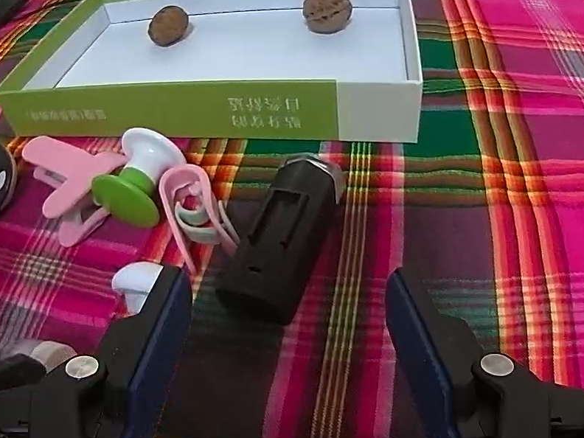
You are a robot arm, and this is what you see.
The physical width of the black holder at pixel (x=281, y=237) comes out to 3 cm.
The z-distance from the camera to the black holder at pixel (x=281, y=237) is 16 cm.
